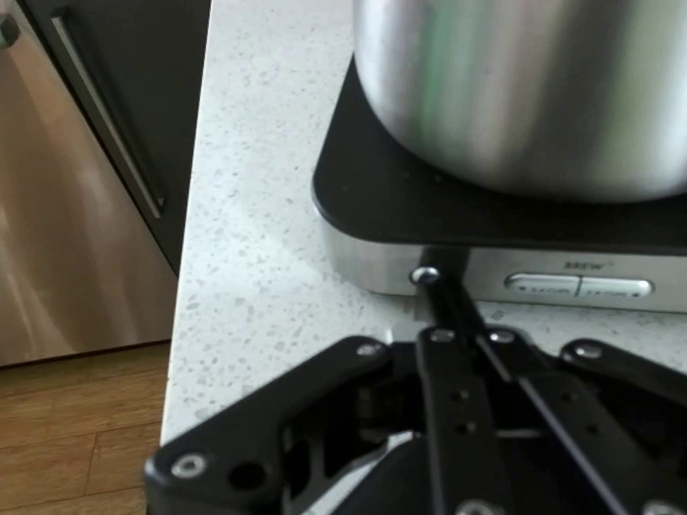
Depth order question: does the small round silver button seen at [423, 275] come after the point at [26, 368] going away from the camera?
A) No
B) Yes
A
How far is the point at [428, 292] from me, looking through this camera?
A) 59.6 centimeters
B) 15.6 centimeters
C) 30.5 centimeters
B
Guess how far the split BREW button seen at [577, 286] is from the lens.
A) 4.3 centimeters
B) 8.3 centimeters
C) 16.0 centimeters
D) 30.7 centimeters
C
Camera-to-point at [47, 182] range?
A) 85.3 centimeters
B) 275.7 centimeters
C) 153.3 centimeters
A
I need to know which of the point at [176, 76] and the point at [373, 261] is farther from the camera.
A) the point at [373, 261]
B) the point at [176, 76]
B
How far away does the point at [678, 252] sit from the point where this was shot?
A) 9.4 centimeters
B) 14.5 centimeters
B
Estimate how far from the lens the point at [210, 332] is.
A) 19.2 centimeters
B) 5.1 centimeters
C) 9.9 centimeters
D) 37.1 centimeters
A
